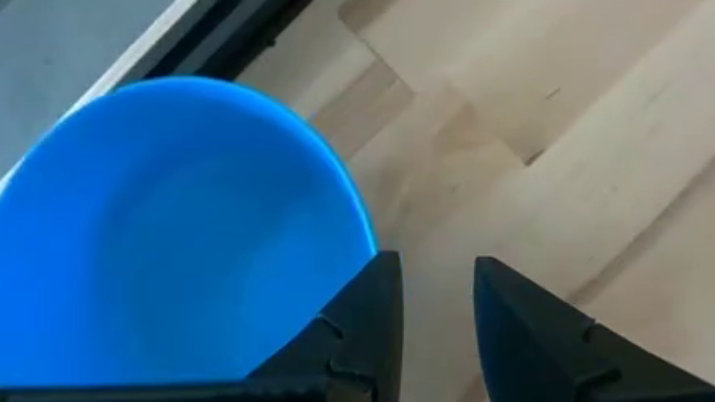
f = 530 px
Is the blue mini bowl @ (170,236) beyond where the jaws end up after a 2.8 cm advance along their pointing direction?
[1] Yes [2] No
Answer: [1]
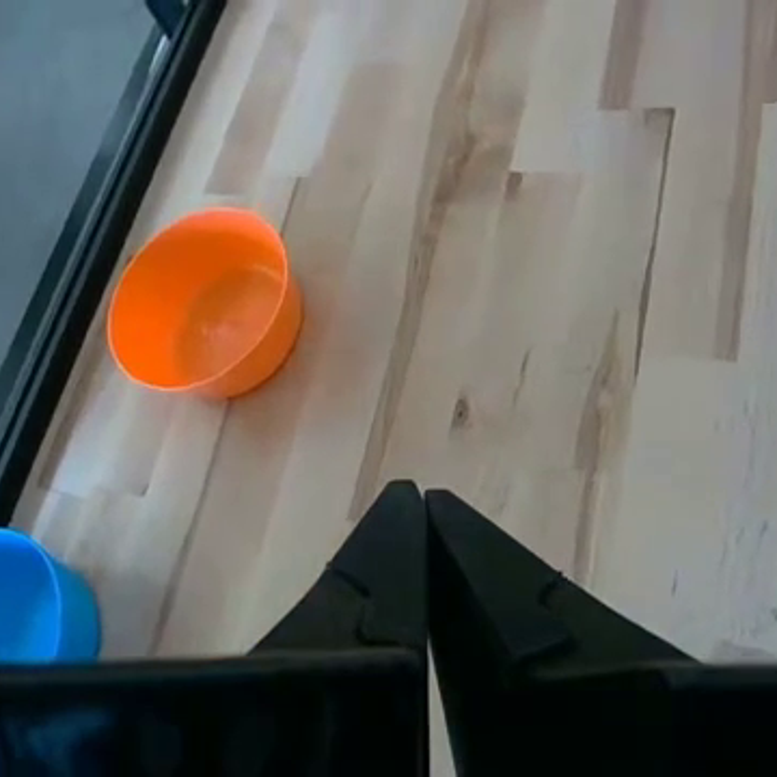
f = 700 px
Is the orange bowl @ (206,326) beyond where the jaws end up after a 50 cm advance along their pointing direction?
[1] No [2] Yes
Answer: [1]
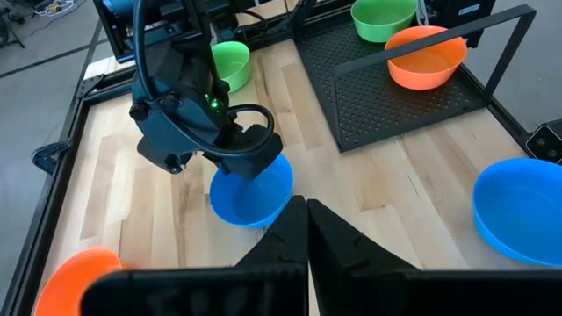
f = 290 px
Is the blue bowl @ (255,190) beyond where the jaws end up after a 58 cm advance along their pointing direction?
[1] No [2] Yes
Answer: [1]
